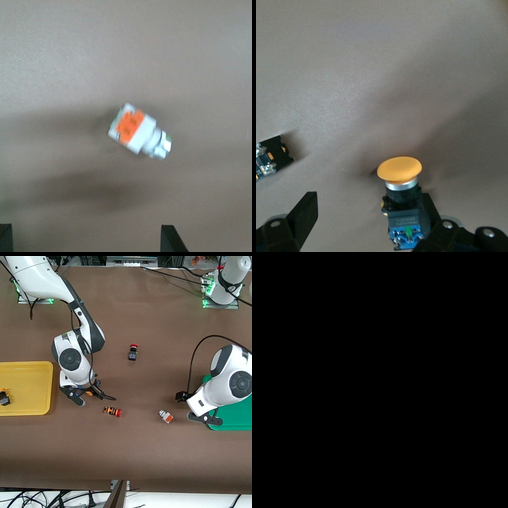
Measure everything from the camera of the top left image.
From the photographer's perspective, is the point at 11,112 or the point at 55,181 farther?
the point at 55,181

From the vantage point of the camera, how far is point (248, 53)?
313 millimetres

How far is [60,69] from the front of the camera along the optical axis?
0.859ft

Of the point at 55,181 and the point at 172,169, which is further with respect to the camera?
the point at 172,169

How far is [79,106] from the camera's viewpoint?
0.27 meters

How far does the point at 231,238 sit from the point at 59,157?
0.832 ft

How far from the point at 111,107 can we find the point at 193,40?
12.1 centimetres

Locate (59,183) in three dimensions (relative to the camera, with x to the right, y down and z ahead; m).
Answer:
(-0.075, 0.065, 0.276)

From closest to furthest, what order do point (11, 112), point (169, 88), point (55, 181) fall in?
point (11, 112), point (55, 181), point (169, 88)

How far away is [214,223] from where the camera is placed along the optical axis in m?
0.33

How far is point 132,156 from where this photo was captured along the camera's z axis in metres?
0.29

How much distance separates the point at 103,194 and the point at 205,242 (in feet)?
0.51

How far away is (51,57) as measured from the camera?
25.8 cm

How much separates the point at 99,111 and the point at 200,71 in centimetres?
12.6

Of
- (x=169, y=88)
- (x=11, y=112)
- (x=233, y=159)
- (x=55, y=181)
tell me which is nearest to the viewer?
(x=11, y=112)

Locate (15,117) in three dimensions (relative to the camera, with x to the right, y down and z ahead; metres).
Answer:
(-0.116, -0.009, 0.255)

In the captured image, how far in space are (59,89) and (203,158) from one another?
0.627ft

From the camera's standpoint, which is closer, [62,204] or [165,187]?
[62,204]

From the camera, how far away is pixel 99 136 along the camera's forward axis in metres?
0.28

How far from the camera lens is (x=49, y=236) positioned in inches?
11.04

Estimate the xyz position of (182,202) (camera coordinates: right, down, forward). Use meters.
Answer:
(0.070, 0.095, 0.318)

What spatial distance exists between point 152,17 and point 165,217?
9.24 inches

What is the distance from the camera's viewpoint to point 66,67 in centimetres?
26.3
